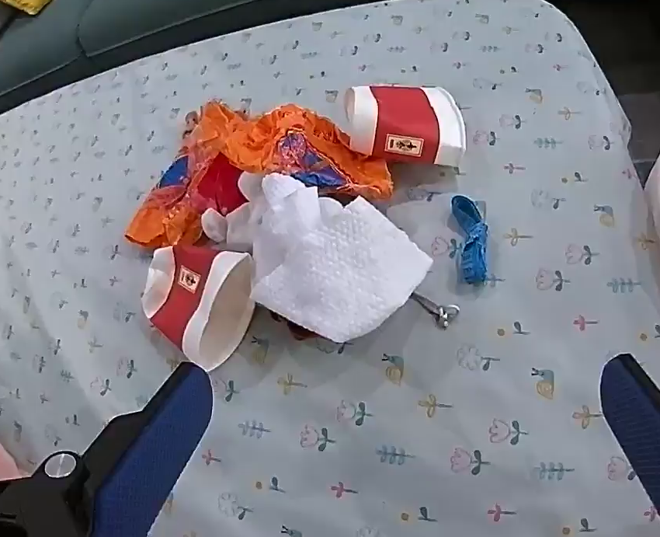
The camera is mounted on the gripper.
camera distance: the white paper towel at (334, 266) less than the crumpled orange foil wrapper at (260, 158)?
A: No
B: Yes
B: Yes
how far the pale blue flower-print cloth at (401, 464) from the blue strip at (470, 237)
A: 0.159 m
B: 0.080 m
A: 0.159 m
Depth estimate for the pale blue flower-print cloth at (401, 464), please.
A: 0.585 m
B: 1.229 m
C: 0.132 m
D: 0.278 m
D: 0.278 m
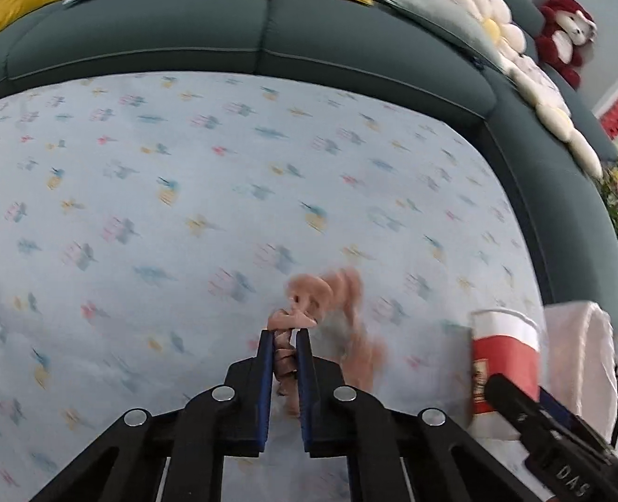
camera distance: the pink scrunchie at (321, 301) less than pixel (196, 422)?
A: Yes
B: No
B: No
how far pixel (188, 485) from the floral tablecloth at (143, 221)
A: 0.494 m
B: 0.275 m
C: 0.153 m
C: 0.153 m
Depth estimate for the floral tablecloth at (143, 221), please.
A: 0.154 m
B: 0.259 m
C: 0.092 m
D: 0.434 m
A: 0.154 m
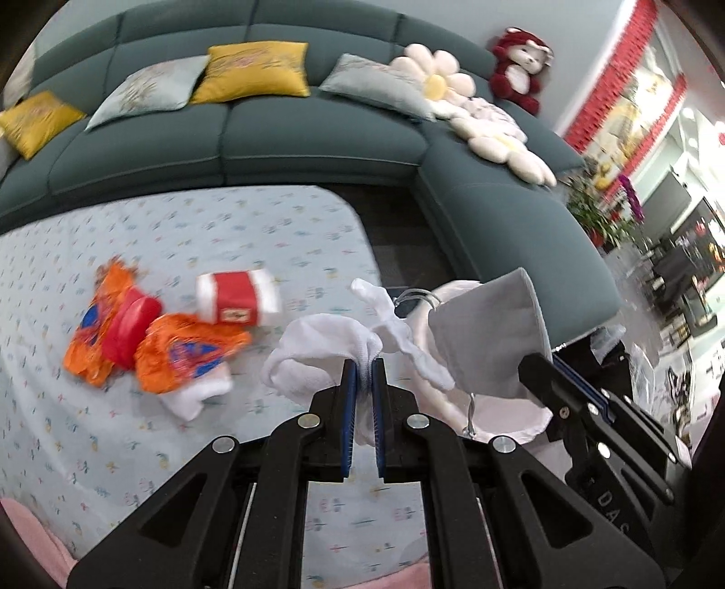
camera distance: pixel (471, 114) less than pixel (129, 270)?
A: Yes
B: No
B: No
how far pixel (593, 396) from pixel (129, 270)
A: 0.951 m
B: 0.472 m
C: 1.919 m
B: 0.472 m
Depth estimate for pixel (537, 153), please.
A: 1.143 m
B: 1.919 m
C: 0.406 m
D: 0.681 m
A: 1.143 m
